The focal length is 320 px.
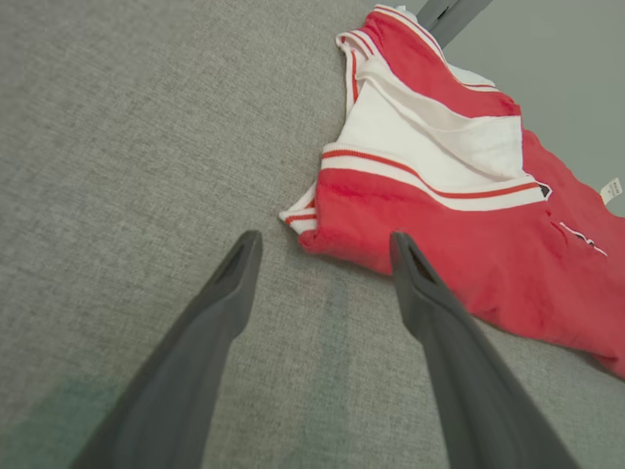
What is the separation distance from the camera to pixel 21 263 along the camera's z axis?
0.285 ft

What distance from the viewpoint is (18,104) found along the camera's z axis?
9.8cm

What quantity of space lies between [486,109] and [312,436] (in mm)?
281

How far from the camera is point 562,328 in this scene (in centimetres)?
17.9

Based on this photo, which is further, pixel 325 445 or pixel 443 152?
pixel 443 152

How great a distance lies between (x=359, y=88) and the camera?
0.181 m

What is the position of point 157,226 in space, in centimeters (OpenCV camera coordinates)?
(-5.2, -0.3, 10.7)

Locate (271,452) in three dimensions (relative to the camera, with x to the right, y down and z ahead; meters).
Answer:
(-0.013, 0.070, 0.103)

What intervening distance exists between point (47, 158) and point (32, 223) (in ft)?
0.072

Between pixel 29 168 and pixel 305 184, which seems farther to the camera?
pixel 305 184

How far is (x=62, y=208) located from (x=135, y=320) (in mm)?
41

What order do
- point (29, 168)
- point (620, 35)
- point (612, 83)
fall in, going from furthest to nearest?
point (612, 83) → point (620, 35) → point (29, 168)

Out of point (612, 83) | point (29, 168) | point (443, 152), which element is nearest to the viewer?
point (29, 168)

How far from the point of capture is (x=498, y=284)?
0.159 meters

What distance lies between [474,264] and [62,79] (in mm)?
188

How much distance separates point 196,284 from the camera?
0.107m

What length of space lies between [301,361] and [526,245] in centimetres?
15.5

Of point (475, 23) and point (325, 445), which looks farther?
point (475, 23)

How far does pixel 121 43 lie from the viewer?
0.123m

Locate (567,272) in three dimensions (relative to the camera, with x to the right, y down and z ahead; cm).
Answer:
(17.1, 2.6, 20.7)

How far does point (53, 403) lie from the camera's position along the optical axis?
0.082 meters

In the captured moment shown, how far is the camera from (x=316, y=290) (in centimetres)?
12.7

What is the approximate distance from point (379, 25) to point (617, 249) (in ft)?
1.080
